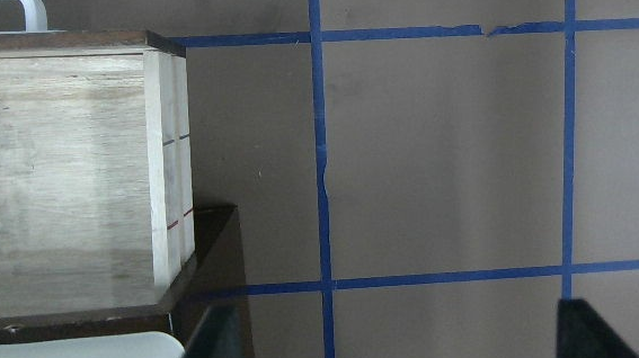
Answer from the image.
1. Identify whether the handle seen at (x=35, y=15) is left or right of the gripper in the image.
Looks like left.
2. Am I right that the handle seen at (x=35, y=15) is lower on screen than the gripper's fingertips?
No.
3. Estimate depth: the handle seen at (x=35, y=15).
Approximately 318 millimeters.
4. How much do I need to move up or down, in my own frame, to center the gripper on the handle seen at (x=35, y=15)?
The handle seen at (x=35, y=15) is 107 millimeters up.
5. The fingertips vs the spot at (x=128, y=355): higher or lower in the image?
In the image, the fingertips appear higher than the spot at (x=128, y=355).
